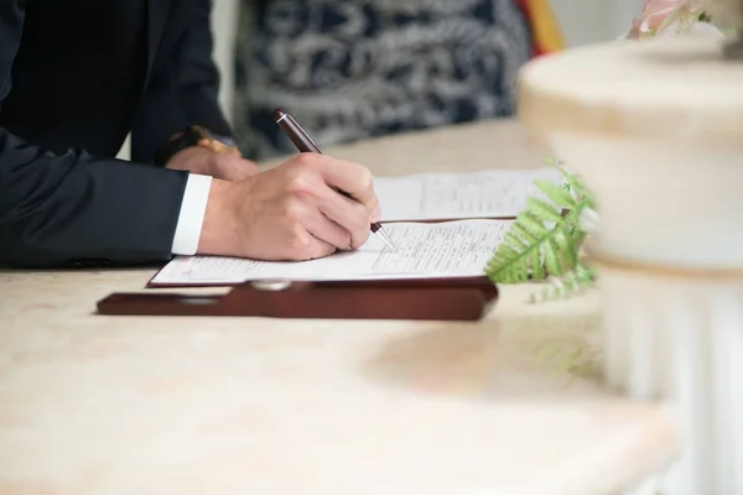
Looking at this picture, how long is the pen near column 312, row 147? ~13 cm
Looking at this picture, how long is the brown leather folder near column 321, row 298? ~25 cm
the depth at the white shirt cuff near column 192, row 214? ~124 cm
